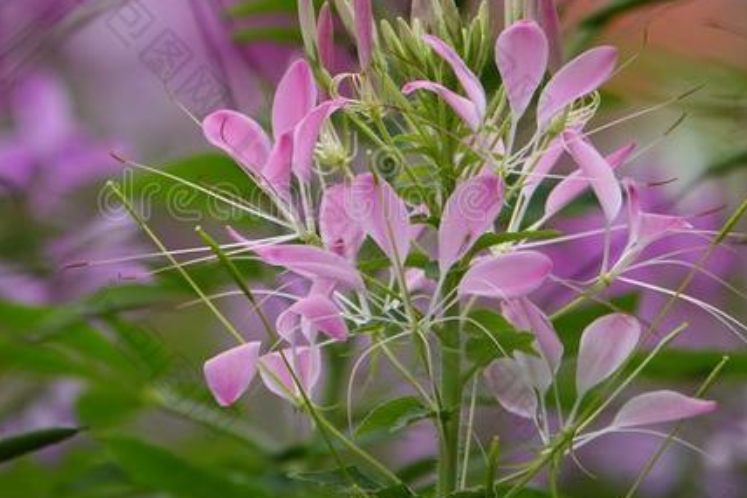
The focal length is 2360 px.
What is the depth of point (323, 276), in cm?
56.7
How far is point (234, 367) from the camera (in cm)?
56.3
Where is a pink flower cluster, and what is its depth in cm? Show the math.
Pixel: (444, 233)
Edge pixels: (203, 131), (667, 292)
Span in pixels = sqrt((667 - 203)^2 + (292 - 131)^2) = 491 px
True span ≈ 12.1 cm
Distance from the camera = focal length * true span / span in pixels = 2360 * 12.1 / 491 = 58.2 cm
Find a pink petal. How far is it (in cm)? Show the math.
Pixel: (660, 409)
Edge pixels: (613, 418), (714, 402)
Span in pixels = sqrt((714 - 613)^2 + (418 - 402)^2) = 102 px
True span ≈ 2.5 cm
Distance from the camera = focal length * true span / span in pixels = 2360 * 2.5 / 102 = 57.8 cm
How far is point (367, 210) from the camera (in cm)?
56.7
